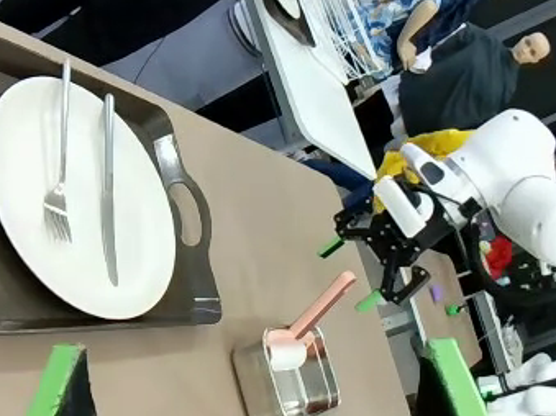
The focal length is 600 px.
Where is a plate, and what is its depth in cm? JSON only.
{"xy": [22, 158], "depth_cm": 51.2}
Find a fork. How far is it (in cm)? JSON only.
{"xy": [58, 223], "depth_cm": 52.6}
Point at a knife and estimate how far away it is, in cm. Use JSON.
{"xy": [109, 100], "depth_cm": 64.1}
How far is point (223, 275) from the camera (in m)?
0.770
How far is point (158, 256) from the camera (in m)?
0.630
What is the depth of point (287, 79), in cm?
146.2
